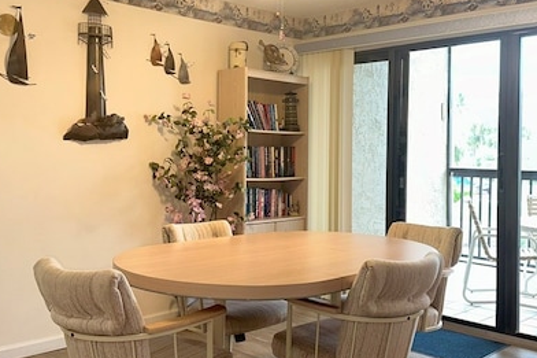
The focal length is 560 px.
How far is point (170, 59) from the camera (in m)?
4.191
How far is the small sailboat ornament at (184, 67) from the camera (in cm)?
428.5
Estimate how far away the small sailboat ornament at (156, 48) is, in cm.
410.2
